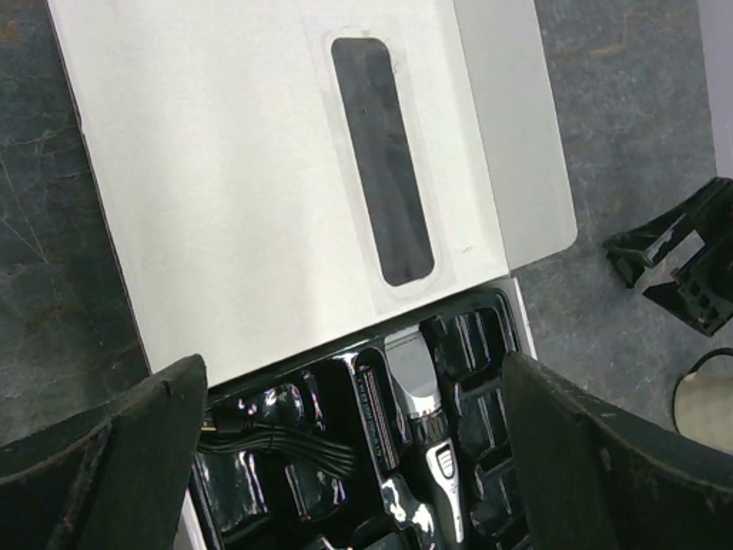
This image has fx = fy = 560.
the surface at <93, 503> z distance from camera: 3.3 in
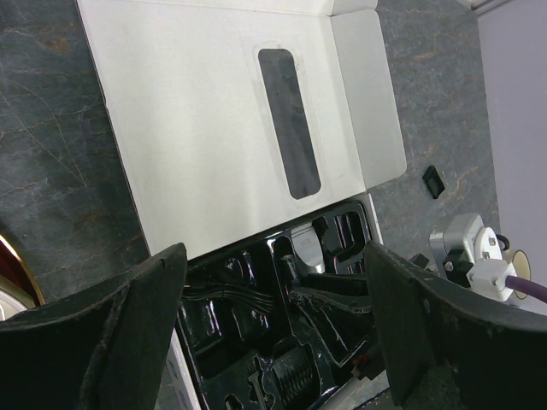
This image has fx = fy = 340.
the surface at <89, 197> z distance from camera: 11.3 in
